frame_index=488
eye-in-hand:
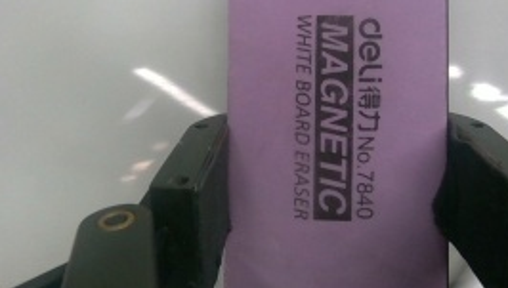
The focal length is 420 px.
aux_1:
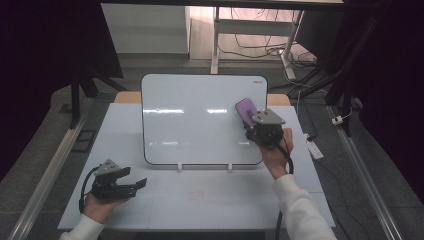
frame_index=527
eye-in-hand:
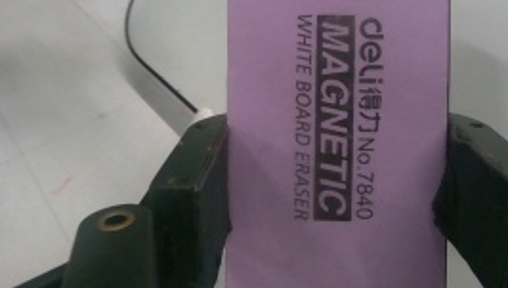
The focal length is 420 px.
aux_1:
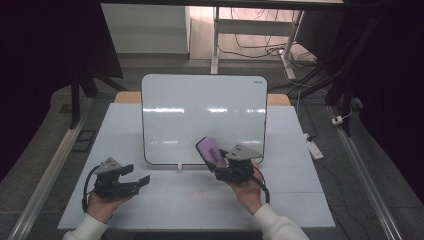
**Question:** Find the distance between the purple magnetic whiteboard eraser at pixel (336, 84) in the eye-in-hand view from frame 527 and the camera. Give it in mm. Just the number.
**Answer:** 83

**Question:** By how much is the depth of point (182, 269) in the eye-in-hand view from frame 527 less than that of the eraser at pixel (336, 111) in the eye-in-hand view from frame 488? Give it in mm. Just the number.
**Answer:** 22

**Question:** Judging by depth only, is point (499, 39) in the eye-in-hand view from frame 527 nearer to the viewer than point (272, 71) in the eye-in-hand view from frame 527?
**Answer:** No

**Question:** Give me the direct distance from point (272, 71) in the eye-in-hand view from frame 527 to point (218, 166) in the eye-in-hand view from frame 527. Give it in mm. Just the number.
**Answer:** 22

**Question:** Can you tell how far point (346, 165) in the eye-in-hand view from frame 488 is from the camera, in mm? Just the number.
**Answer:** 94

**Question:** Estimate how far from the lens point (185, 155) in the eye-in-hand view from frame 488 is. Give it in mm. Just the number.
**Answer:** 84

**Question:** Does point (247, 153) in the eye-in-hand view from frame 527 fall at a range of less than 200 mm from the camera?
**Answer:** Yes

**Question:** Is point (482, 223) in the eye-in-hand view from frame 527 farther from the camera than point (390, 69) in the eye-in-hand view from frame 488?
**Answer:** No

